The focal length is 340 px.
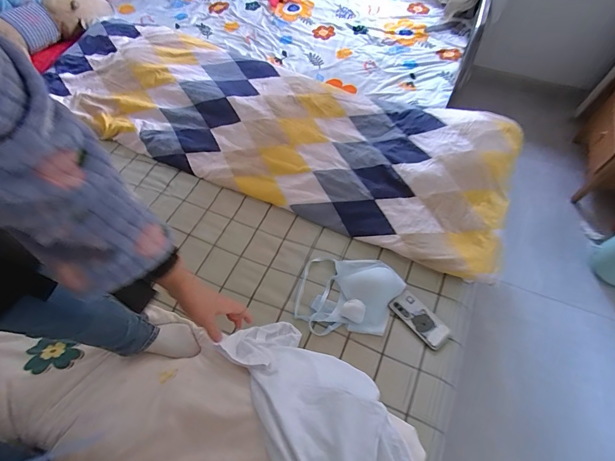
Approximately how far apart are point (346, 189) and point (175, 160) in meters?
0.63

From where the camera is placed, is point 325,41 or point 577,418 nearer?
point 577,418

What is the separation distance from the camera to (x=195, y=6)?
1739 millimetres

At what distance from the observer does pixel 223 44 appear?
5.211 ft

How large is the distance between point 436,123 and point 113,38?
1.35 meters

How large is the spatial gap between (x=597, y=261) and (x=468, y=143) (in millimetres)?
934

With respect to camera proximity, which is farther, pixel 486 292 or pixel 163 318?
pixel 486 292

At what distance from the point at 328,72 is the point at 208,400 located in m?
1.33

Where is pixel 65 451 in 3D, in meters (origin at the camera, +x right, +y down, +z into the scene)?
(-0.517, 0.471, 0.718)

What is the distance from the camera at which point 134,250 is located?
1.291 ft

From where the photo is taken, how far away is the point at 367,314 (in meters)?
0.93

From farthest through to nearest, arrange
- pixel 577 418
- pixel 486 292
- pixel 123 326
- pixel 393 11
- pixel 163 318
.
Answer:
pixel 393 11
pixel 486 292
pixel 577 418
pixel 163 318
pixel 123 326

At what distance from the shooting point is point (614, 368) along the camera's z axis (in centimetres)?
124.8

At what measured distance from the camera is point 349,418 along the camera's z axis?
666 millimetres

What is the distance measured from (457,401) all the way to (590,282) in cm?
77.2

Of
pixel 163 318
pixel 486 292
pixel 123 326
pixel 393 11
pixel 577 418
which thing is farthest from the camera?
pixel 393 11

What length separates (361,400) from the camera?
685mm

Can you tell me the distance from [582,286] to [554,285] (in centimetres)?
10.0

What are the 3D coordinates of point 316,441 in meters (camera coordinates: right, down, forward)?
(0.017, 0.402, 0.641)

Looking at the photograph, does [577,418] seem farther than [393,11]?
No

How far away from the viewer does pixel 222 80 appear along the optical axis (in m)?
1.34

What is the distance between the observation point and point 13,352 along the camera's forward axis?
2.715 feet

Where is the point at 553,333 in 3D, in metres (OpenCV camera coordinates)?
(0.992, 0.417, 1.359)
